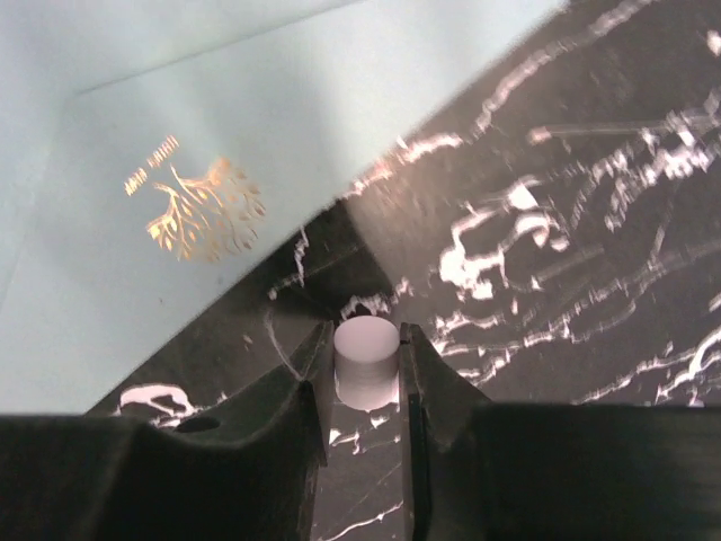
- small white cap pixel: (365, 358)
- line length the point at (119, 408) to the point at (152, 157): 8 centimetres
